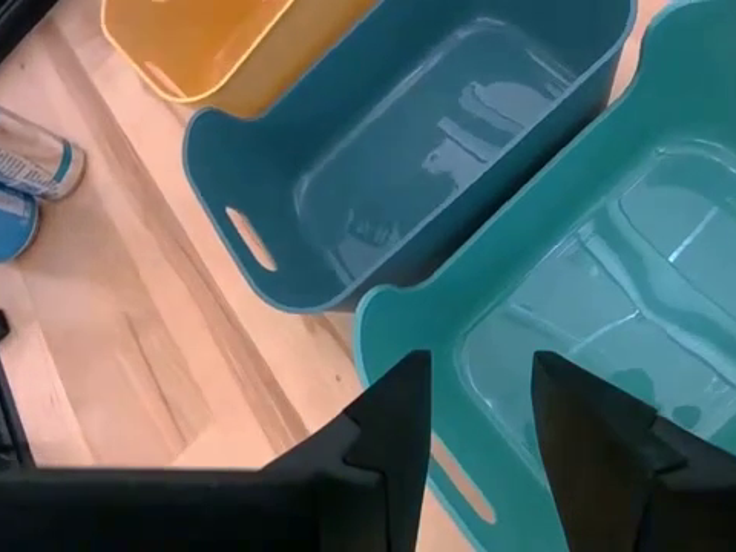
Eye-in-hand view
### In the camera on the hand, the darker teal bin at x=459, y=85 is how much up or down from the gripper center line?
You need 61 millimeters up.

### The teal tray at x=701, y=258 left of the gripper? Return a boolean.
False

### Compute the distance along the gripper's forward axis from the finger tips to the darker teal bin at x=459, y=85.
About 226 millimeters along the axis.

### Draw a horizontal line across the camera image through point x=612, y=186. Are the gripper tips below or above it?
The gripper tips appear below point x=612, y=186 in the camera image.

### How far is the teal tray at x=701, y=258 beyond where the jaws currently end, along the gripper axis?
That'd be 125 millimeters.

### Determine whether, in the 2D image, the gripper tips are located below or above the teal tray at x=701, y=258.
In the 2D image, the gripper tips are below the teal tray at x=701, y=258.

